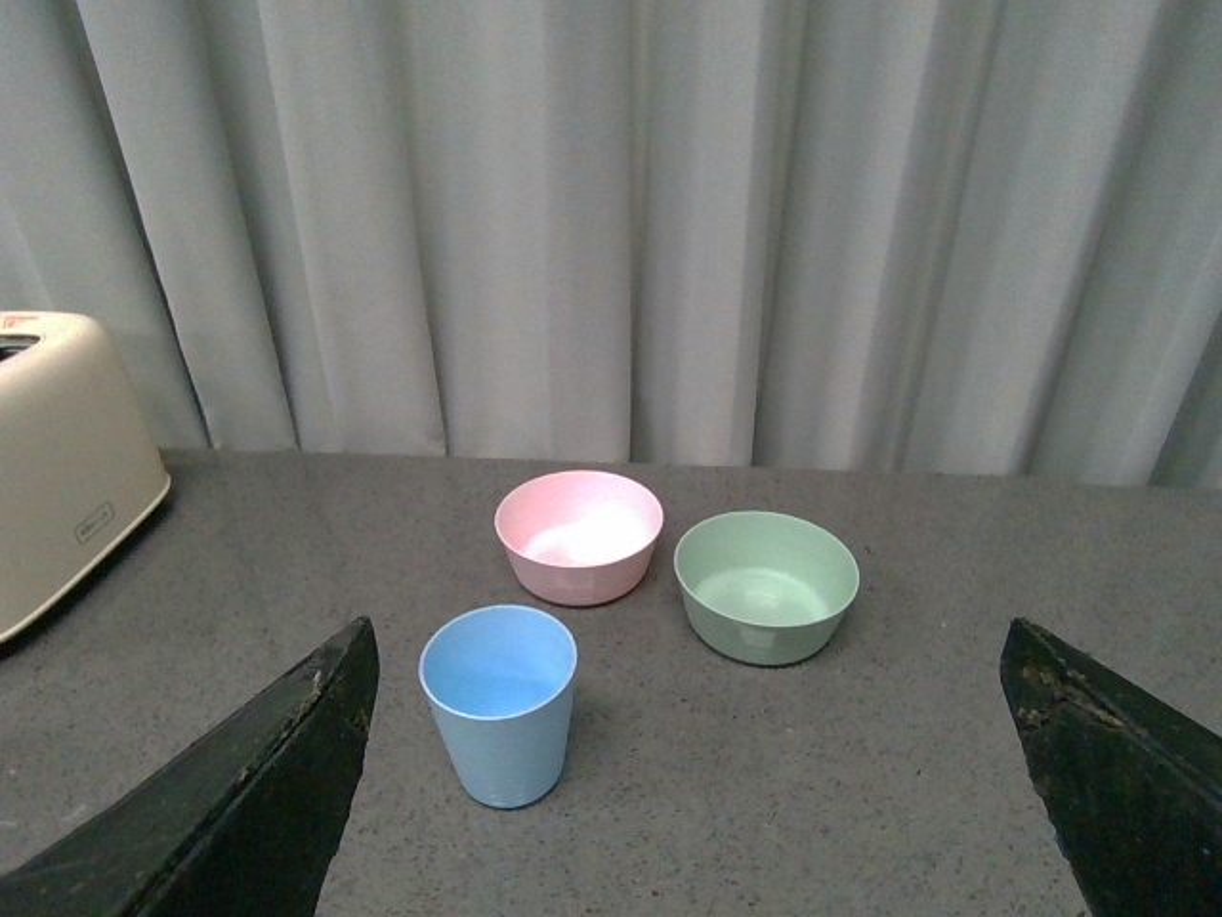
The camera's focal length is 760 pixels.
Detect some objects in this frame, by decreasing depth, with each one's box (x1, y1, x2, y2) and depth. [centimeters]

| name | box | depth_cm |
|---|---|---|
| gray curtain | [0, 0, 1222, 487] | 63.3 |
| pink bowl | [495, 470, 663, 606] | 60.1 |
| green bowl | [674, 510, 859, 665] | 54.8 |
| cream toaster | [0, 311, 170, 644] | 53.6 |
| blue cup | [418, 606, 579, 808] | 42.9 |

